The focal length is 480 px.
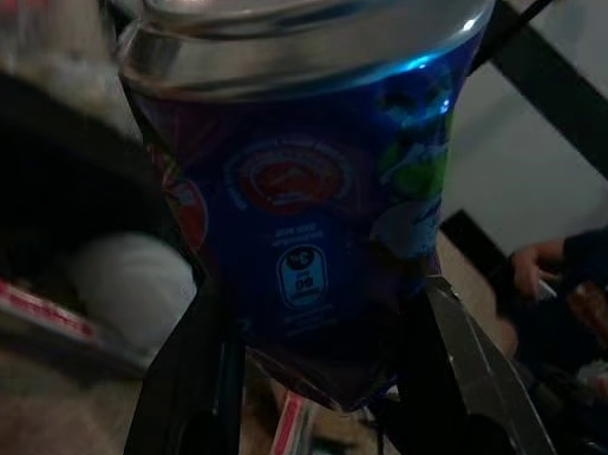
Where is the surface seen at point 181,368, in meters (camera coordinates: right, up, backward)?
(-0.018, -0.021, -0.071)

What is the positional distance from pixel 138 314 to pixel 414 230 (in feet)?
0.50

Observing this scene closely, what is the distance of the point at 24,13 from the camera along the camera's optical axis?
260 mm

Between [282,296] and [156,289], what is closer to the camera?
[282,296]

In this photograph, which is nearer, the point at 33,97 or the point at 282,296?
the point at 282,296

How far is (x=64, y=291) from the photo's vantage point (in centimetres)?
19.8

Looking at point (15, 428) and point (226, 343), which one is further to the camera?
point (15, 428)

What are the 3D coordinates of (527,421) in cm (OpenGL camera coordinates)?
(2.8, -2.5, -6.4)

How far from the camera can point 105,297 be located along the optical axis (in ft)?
0.64

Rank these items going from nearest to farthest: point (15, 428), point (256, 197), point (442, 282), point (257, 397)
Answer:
point (256, 197), point (442, 282), point (15, 428), point (257, 397)

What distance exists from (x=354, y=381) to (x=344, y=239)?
1.22 inches

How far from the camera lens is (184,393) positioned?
0.07m

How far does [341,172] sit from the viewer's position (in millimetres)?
61

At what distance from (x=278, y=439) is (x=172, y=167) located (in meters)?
0.19

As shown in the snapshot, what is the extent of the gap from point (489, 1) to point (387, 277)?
0.04m

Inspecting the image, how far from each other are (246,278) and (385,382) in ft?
0.11

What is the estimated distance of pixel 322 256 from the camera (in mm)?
69

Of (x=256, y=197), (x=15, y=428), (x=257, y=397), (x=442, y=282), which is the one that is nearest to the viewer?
(x=256, y=197)

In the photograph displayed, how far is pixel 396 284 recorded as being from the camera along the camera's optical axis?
2.98 inches

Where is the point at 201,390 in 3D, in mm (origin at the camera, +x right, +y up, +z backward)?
(-15, -23, -68)

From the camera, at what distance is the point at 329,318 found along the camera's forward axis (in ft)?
0.25

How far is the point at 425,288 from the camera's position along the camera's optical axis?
82 millimetres
